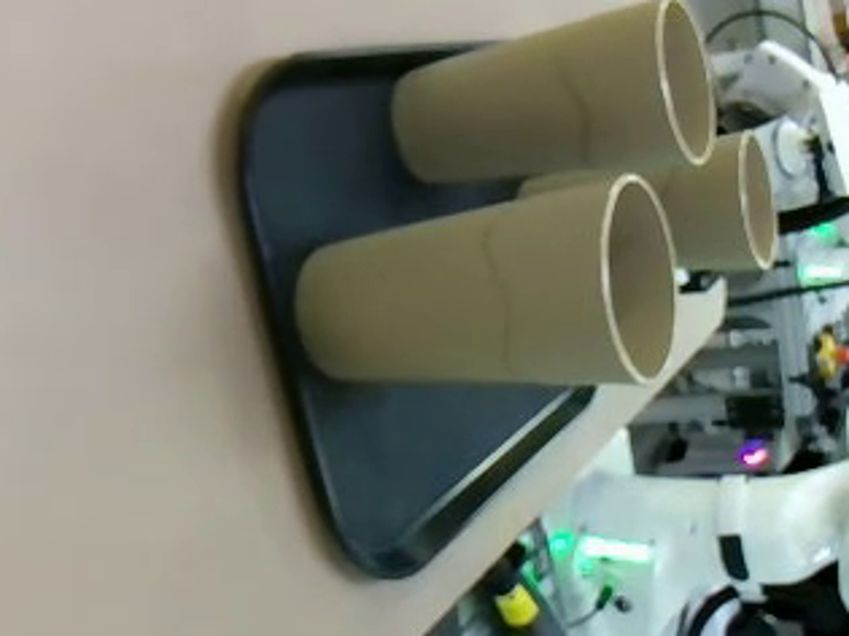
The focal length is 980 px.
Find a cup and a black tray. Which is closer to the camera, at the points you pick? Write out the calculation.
Cup: at (605, 92), depth ≈ 44.4 cm
Black tray: at (405, 456), depth ≈ 51.6 cm
Depths: 44.4 < 51.6
Closer: cup
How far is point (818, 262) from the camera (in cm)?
239.0
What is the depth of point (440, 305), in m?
0.397
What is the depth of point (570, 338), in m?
0.375
